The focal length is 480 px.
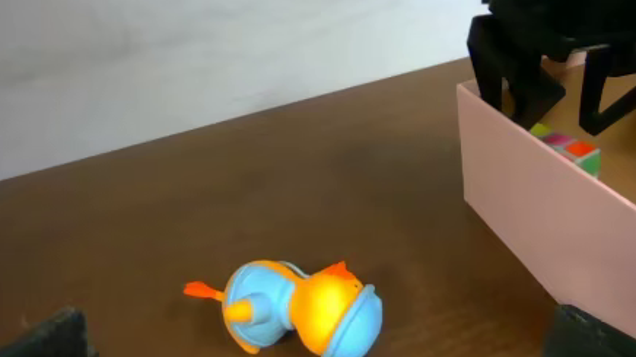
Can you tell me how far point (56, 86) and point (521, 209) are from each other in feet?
1.815

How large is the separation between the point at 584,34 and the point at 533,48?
0.085 feet

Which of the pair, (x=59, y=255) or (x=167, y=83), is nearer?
(x=59, y=255)

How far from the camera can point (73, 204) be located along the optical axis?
0.531m

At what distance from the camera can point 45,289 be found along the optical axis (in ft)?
1.358

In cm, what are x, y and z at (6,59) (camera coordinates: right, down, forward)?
(-37.2, -14.3, 56.1)

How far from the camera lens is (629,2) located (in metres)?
0.222

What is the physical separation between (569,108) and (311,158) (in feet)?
0.819

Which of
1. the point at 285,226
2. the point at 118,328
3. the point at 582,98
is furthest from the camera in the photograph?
the point at 285,226

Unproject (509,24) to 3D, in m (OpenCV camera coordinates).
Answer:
(0.106, -0.085, 0.257)

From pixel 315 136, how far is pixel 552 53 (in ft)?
1.045

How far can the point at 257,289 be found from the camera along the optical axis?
28.2cm

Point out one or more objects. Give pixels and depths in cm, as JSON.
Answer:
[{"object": "orange-and-blue duck", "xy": [298, 311], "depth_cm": 27.3}]

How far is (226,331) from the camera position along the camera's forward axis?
1.068 ft

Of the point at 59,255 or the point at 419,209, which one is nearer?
the point at 419,209

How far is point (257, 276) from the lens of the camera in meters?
0.286

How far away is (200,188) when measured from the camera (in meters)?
0.495

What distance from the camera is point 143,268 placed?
405mm
